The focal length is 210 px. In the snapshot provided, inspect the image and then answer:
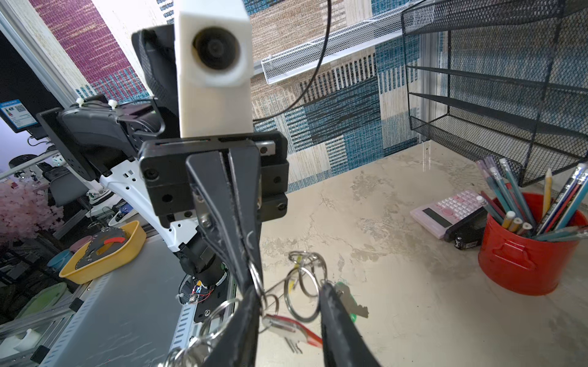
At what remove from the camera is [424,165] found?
620 mm

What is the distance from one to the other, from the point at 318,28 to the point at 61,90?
72.9 cm

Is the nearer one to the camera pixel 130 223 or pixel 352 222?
pixel 352 222

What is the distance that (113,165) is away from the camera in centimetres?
38.7

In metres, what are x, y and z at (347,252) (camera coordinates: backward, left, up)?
(-0.475, -0.130, -0.155)

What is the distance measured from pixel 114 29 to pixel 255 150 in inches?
26.50

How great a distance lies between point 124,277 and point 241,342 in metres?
0.829

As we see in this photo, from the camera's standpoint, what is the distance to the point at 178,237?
0.429 metres

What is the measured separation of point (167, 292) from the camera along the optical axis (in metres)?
0.557

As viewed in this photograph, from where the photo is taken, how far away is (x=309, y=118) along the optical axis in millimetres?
695

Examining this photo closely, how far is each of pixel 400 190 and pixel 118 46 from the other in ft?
2.755

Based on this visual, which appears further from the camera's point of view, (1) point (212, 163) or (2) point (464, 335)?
(2) point (464, 335)

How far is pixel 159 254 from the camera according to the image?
27.57 inches

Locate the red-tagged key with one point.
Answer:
(294,329)

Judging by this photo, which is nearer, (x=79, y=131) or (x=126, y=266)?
(x=79, y=131)

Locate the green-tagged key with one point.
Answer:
(348,306)

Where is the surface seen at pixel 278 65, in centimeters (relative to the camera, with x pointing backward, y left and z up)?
(-56.1, 3.3, 29.4)

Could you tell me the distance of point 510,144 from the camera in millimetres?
483

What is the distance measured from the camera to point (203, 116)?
0.428 feet
